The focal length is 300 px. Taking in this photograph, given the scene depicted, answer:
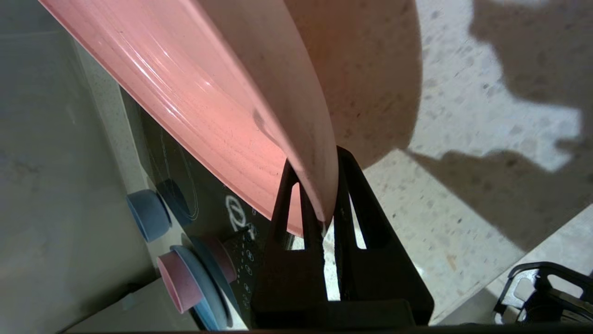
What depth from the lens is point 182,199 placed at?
1.543ft

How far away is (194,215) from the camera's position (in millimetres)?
451

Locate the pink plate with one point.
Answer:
(222, 106)

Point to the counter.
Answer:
(463, 163)
